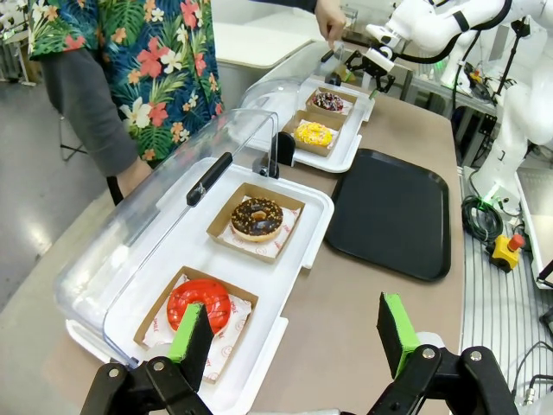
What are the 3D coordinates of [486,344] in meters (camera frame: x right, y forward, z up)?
(0.492, 0.569, -0.309)

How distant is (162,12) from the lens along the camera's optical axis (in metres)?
0.49

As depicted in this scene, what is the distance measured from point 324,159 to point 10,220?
202.6 cm

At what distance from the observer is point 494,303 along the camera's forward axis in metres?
0.65

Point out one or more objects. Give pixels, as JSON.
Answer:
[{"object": "red donut", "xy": [200, 303]}]

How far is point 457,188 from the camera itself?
705 millimetres

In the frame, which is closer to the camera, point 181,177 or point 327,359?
point 181,177

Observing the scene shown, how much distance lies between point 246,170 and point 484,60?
1908 mm

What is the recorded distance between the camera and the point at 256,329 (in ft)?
1.43

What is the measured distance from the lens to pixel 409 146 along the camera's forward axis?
0.81m

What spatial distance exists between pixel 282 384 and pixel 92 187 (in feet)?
6.20

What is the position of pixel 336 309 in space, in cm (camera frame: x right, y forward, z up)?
(9.6, 47.6, -15.5)

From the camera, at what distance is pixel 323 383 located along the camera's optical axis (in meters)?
0.40

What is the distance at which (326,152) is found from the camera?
28.42 inches

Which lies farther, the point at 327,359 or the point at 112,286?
the point at 327,359

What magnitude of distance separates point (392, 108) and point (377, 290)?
69.1cm

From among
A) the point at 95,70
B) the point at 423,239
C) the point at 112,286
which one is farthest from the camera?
the point at 423,239

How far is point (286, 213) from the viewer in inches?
23.06
